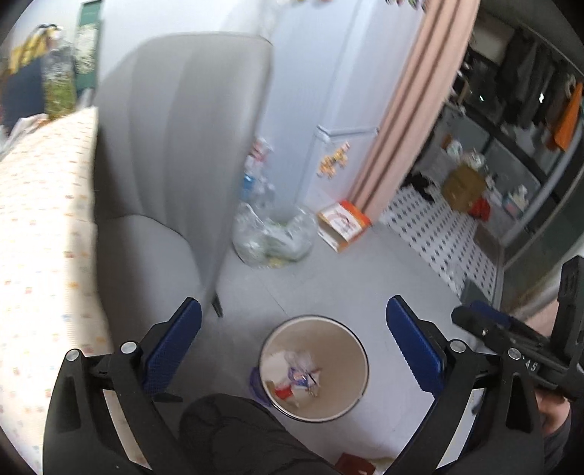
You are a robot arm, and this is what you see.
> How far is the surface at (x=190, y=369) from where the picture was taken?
67.9 cm
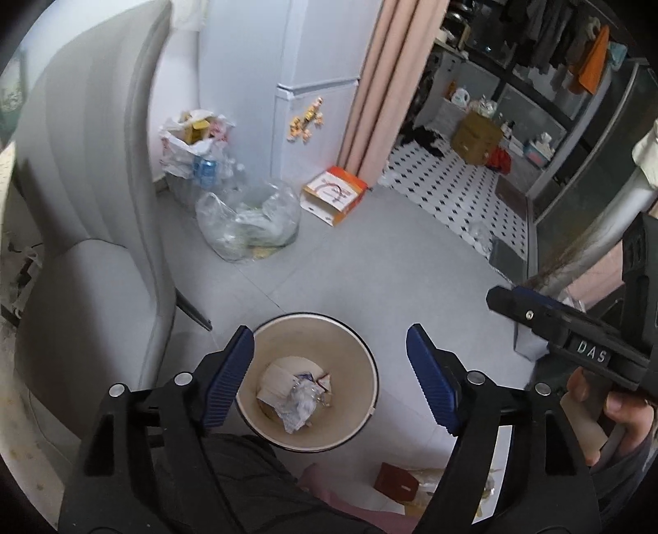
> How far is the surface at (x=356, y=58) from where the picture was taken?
73.3 cm
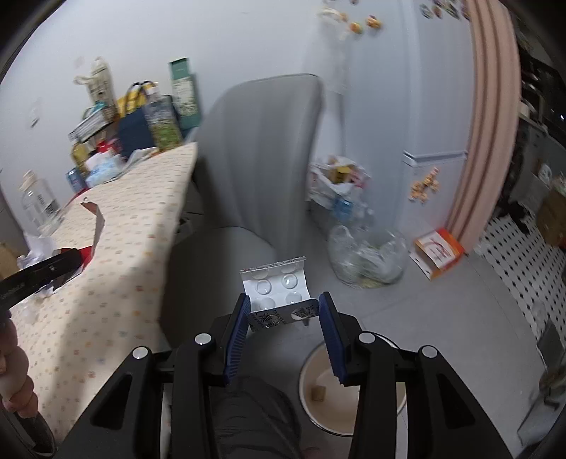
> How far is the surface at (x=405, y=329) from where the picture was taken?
78.2 cm
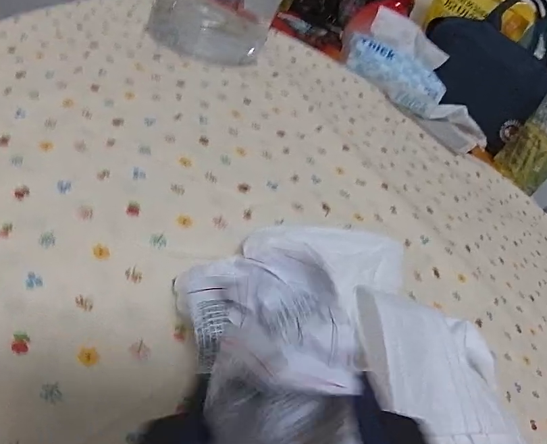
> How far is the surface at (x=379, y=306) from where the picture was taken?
16.6 cm
